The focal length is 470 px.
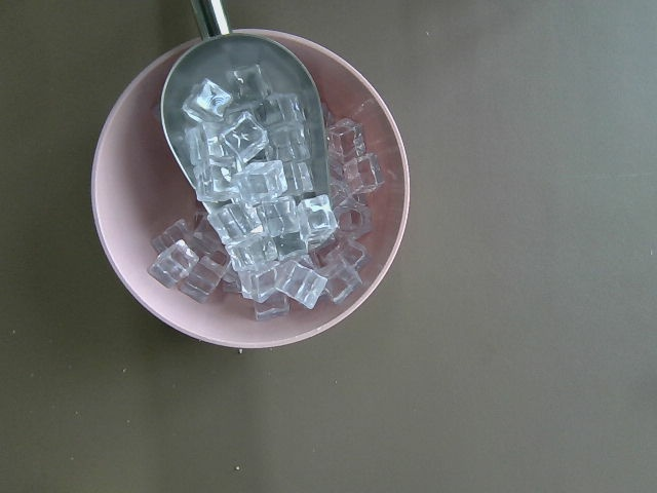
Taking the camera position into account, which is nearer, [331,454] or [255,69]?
[255,69]

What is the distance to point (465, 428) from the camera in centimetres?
39.9

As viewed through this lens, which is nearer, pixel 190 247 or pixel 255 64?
pixel 255 64

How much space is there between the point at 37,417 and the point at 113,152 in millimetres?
247

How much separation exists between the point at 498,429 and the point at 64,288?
381 millimetres

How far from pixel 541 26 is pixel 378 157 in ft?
0.629

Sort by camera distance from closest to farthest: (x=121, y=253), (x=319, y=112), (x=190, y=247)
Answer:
(x=319, y=112), (x=121, y=253), (x=190, y=247)

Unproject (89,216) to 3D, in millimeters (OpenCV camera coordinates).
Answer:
(-198, -24, 391)

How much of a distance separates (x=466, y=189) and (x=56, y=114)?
342mm

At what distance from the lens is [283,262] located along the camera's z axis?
30.7cm

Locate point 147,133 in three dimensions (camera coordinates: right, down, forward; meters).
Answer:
(-0.126, -0.077, 0.327)

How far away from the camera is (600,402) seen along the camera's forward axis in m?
0.400

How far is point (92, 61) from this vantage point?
38.7cm

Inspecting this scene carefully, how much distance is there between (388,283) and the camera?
39.5 cm

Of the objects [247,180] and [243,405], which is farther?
[243,405]

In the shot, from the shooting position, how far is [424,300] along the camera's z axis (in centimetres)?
39.5

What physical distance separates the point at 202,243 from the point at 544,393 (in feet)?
1.002

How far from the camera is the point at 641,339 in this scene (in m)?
0.398

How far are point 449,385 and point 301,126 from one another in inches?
9.68

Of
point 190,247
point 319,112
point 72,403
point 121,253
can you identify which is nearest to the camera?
point 319,112

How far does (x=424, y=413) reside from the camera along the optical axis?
398 millimetres

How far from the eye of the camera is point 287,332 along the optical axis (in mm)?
311

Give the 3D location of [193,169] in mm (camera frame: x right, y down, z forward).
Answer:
(-86, -47, 300)
